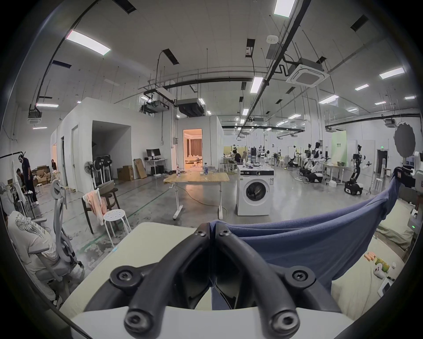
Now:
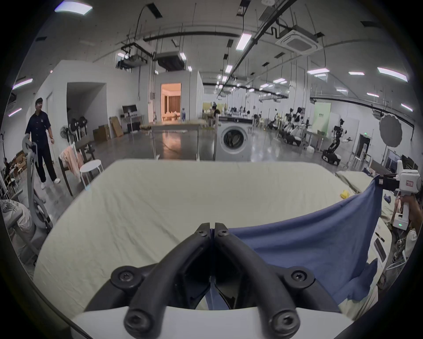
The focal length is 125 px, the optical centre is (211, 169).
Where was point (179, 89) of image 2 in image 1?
[200, 133]
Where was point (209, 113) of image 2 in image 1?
[230, 158]
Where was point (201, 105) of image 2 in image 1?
[222, 149]
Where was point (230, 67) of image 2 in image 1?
[246, 110]
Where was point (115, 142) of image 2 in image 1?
[139, 183]
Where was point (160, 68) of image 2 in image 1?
[181, 114]
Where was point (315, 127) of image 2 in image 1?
[334, 159]
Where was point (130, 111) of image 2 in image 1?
[153, 155]
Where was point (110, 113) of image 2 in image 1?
[134, 155]
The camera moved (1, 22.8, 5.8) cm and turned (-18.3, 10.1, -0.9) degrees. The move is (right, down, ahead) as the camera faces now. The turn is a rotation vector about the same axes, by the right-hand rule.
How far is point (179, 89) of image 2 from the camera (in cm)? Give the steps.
Same point in image 1: (200, 133)
Lens distortion: too large to triangulate
Estimated depth: about 595.0 cm
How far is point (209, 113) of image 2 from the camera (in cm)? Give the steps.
Same point in image 1: (230, 158)
Lens distortion: small
With the camera's turn undone = (230, 158) rotated by (18.3, -10.1, 0.9) degrees = (209, 116)
Parallax in y = 116 - 113 = 3 px, too small to triangulate
Estimated depth: about 606.0 cm
